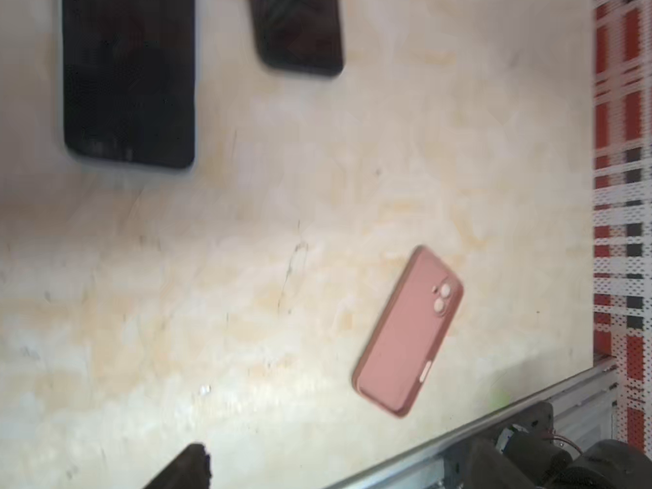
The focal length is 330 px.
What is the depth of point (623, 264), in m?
0.540
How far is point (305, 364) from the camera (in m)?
0.278
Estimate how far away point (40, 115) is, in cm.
19.0
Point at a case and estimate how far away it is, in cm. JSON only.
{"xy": [407, 330], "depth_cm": 32.7}
